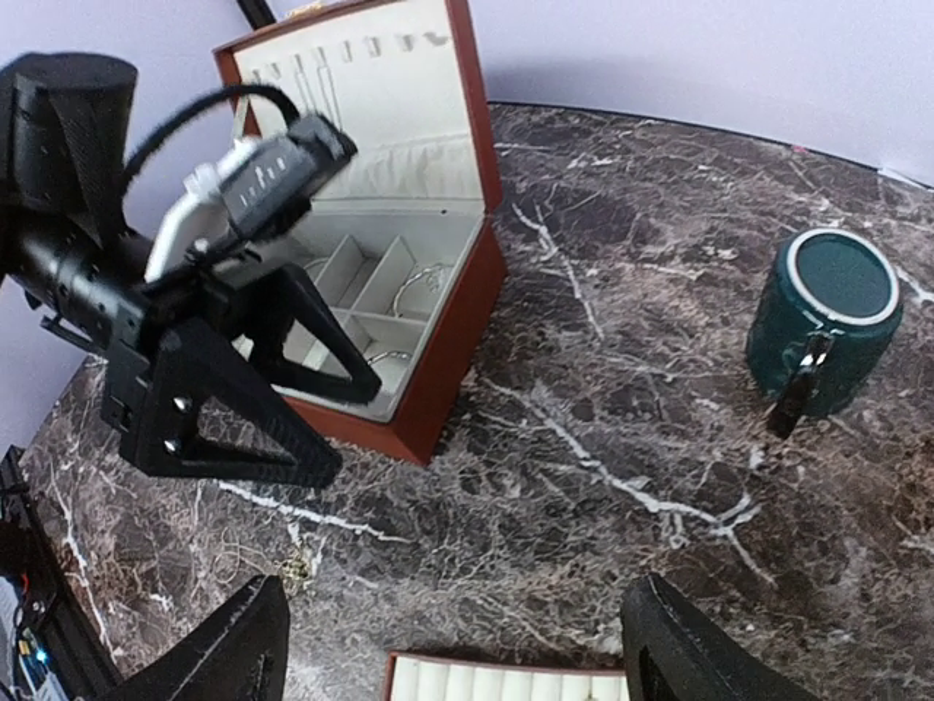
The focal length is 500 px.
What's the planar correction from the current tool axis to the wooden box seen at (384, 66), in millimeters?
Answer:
51 left, 135 up
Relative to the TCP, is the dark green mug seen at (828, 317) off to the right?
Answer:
yes
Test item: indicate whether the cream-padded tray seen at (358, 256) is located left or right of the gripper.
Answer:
left
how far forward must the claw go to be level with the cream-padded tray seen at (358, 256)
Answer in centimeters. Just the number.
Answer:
37.6
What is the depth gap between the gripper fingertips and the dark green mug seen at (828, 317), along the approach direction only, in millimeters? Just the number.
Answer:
128
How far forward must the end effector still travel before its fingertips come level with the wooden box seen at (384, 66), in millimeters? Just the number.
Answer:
315
